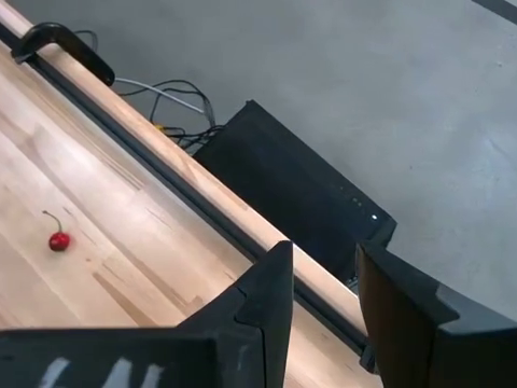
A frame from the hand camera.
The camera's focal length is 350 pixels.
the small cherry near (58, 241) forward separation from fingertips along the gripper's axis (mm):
280
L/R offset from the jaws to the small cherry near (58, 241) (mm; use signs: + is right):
-301
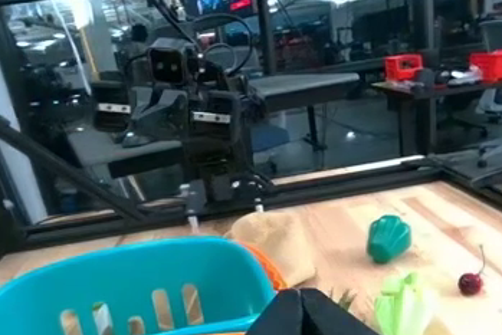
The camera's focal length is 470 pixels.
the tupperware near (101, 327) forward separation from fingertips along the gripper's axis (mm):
254
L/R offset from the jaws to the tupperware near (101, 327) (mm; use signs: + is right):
-149
